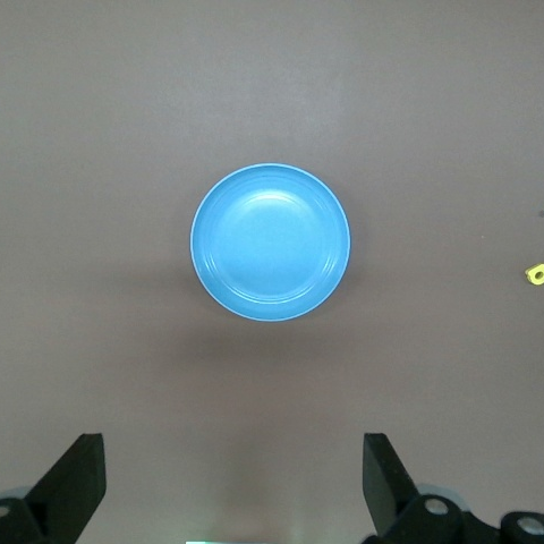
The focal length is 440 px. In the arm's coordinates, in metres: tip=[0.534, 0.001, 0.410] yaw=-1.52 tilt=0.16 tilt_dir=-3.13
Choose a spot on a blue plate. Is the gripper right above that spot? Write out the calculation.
Blue plate: at (271, 232)
Going straight down, the gripper lands at: (256, 245)
Gap right in the image ≈ 0.020 m
Gap up in the image ≈ 0.015 m
Image right, in the arm's axes = (cos(yaw), sin(yaw)) = (cos(-1.52), sin(-1.52)) = (0.051, -0.999)
Image up, in the arm's axes = (-sin(yaw), cos(yaw)) = (0.999, 0.051)
Move = gap right * image right + gap up * image up = 0.020 * (0.051, -0.999) + 0.015 * (0.999, 0.051) = (0.016, -0.019) m
New position = tip + move = (0.534, 0.001) + (0.016, -0.019) = (0.550, -0.018) m
Distance to move = sqrt(0.016^2 + (-0.019)^2) = 0.025 m
Lined up (within 0.02 m)? 0.025 >= 0.02, so no
